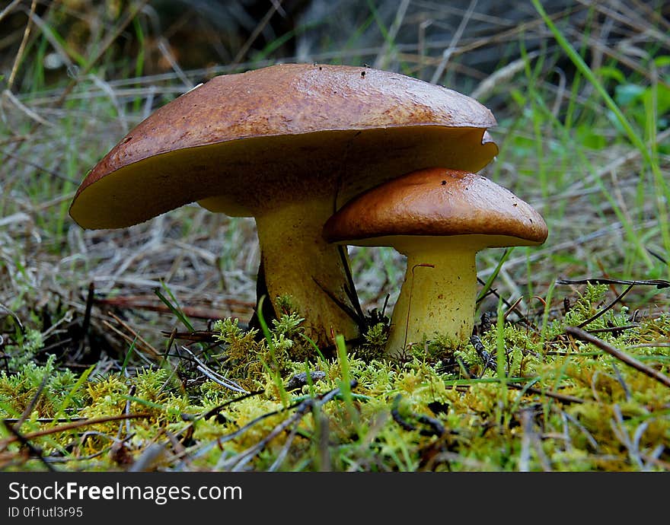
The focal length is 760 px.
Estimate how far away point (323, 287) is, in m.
0.197
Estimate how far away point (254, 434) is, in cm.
12.8
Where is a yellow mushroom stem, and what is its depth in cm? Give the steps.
Position in the image: (306, 267)
Opposite edges: (282, 205), (332, 343)
Size in the image = √((332 − 282)² + (343 − 205)²) = 147 px
Actual size ≈ 3.8 cm
Depth = focal length × actual size ÷ size in the image = 760 × 3.8 ÷ 147 = 19.6 cm
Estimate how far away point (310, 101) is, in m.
0.159
